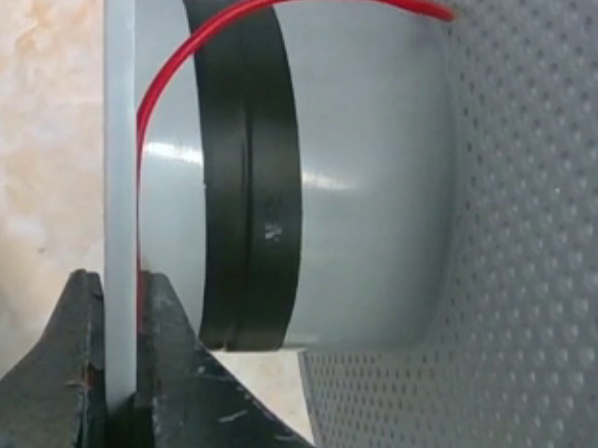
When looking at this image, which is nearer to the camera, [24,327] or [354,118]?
[354,118]

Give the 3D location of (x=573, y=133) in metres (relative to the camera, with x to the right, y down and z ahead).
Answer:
(0.036, -0.013, 0.123)

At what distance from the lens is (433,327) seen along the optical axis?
0.168 metres

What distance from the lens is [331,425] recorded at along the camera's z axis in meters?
0.208

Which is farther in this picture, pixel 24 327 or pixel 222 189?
pixel 24 327

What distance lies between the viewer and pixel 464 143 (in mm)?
156

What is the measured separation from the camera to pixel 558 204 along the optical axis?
4.97 inches

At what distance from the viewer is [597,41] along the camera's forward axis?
0.116 m

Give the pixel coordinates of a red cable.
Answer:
(227,18)

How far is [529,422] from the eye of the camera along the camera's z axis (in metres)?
0.133

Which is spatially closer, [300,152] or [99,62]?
[300,152]

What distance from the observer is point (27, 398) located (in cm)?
8.2

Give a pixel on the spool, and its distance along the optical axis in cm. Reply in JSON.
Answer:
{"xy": [489, 97], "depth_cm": 14.5}

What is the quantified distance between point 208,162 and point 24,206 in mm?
358

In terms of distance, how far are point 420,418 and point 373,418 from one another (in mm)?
21

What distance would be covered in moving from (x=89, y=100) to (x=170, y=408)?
453 millimetres

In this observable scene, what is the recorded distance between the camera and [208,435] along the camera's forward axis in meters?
0.076

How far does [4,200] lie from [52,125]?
5.7cm

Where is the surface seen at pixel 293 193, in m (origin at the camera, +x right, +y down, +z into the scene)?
(-0.002, -0.006, 0.154)
